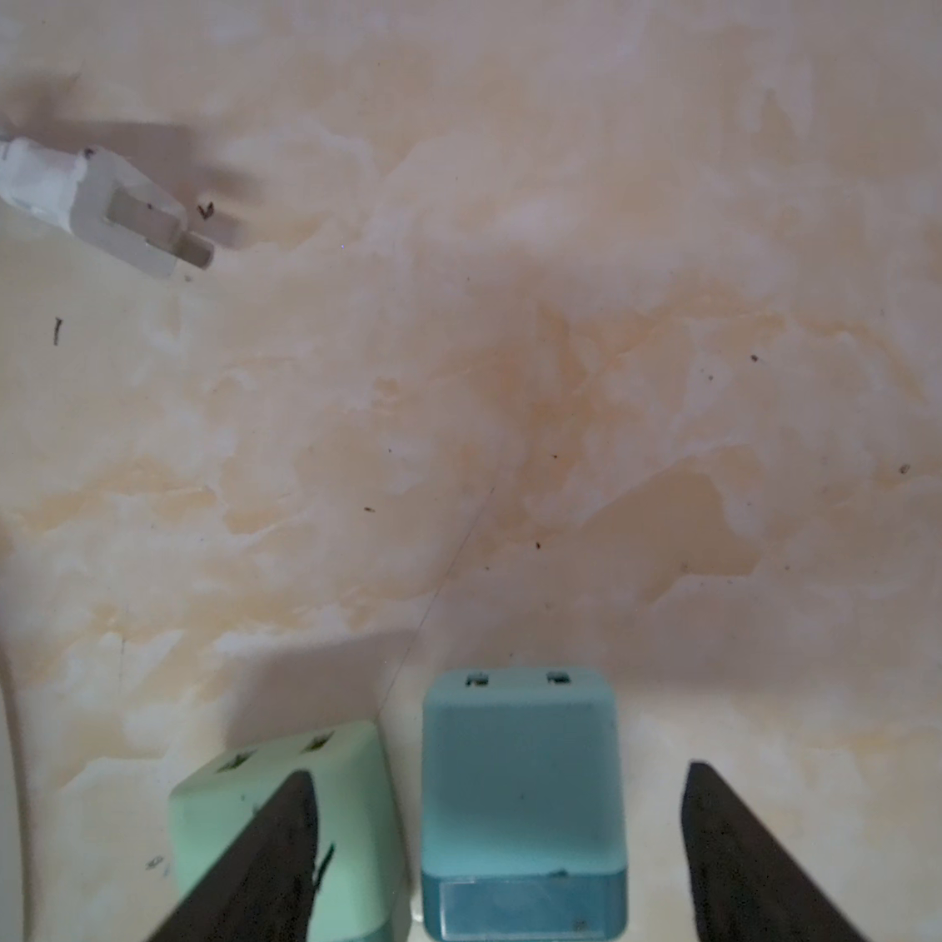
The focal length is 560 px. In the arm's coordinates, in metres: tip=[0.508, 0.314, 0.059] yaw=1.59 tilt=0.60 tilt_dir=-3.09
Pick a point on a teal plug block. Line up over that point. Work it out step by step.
Teal plug block: pixel (525, 848)
Spot straight below the gripper: (489, 772)
Error right in the image ≈ 0.007 m
Error up in the image ≈ -0.013 m
Image right, in the arm's axes = (cos(yaw), sin(yaw)) = (cos(1.59), sin(1.59)) = (-0.019, 1.000)
Image up, in the arm's axes = (-sin(yaw), cos(yaw)) = (-1.000, -0.019)
Move = error right × image right + error up × image up = 0.007 × (-0.019, 1.000) + (-0.013) × (-1.000, -0.019) = (0.013, 0.007) m
Target = tip + move = (0.508, 0.314) + (0.013, 0.007) = (0.521, 0.321) m
Distance to move = √(0.013² + 0.007²) = 0.015 m
Lined up before moving (within 0.02 m)? 0.015 < 0.02, so yes
